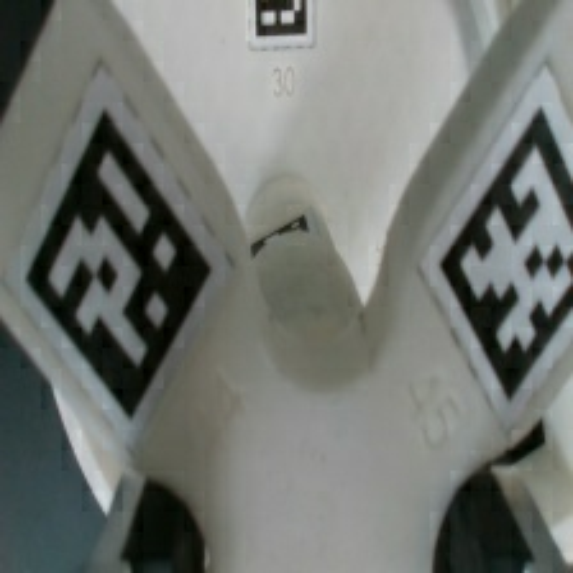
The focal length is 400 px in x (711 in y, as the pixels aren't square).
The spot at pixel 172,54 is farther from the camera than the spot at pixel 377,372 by 91 mm.
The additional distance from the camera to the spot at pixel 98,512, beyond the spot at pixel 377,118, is 29 mm.
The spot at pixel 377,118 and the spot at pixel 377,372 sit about 114 mm from each other.
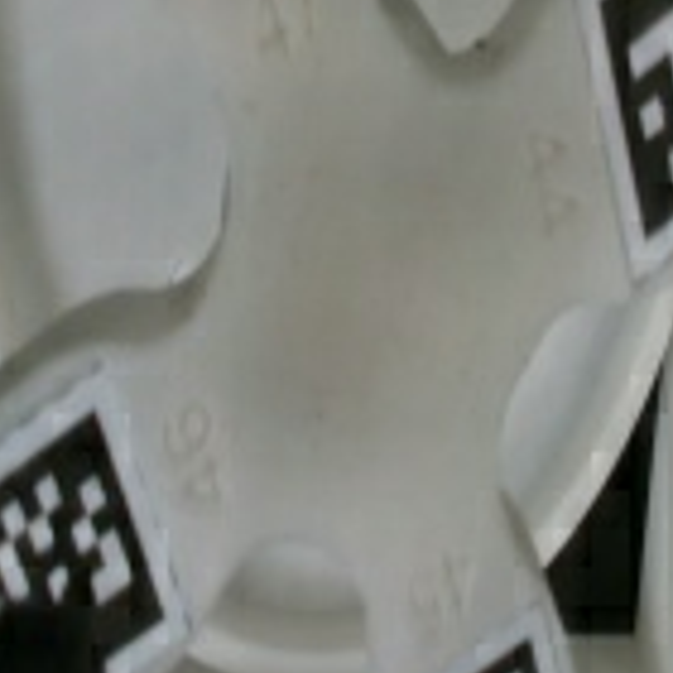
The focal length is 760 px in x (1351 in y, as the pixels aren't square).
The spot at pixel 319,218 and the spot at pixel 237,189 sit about 10 mm from each other.
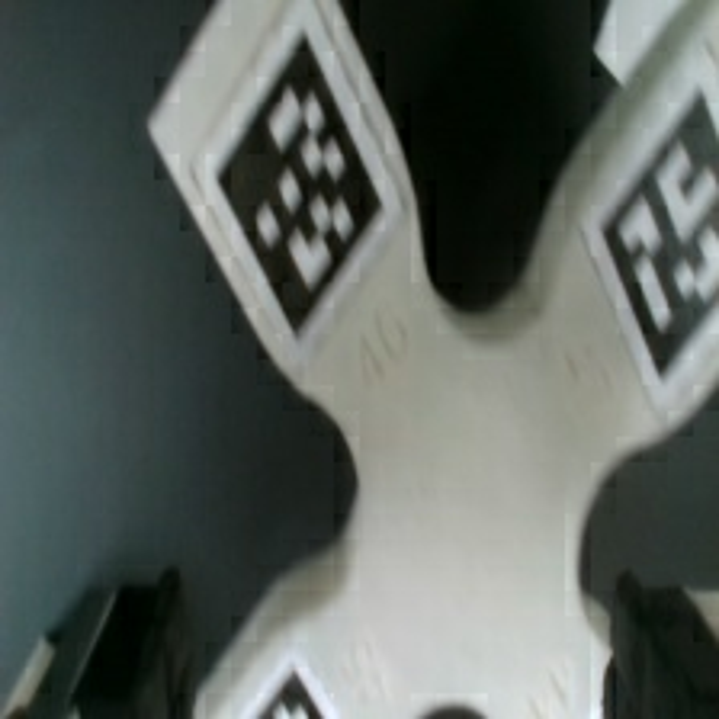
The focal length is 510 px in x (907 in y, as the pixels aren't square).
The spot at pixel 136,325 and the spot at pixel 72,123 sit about 30 mm from each other.
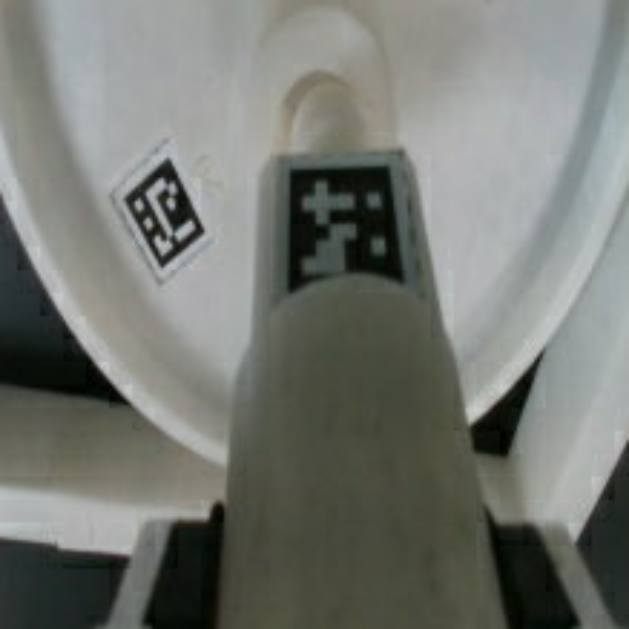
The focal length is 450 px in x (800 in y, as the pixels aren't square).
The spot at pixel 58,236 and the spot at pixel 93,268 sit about 12 mm from each other.
